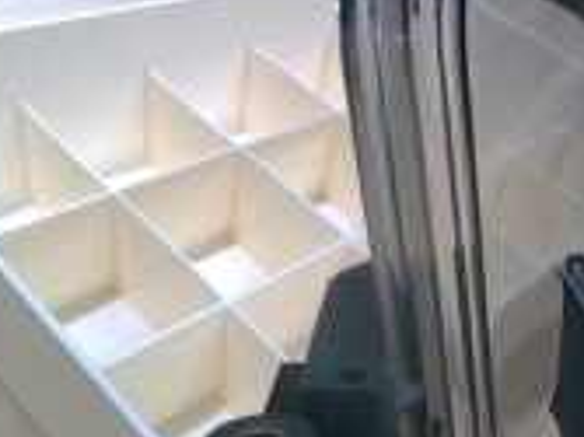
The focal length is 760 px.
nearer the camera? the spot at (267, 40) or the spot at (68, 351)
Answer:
The spot at (68, 351) sits closer.
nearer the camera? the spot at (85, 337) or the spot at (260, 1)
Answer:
The spot at (85, 337) sits closer.
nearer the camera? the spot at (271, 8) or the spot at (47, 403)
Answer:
The spot at (47, 403) sits closer.
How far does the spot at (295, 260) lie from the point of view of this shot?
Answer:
I'd estimate 31.2 cm.
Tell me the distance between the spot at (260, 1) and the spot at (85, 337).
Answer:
roughly 17.6 cm
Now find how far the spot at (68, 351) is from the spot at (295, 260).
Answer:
roughly 13.2 cm
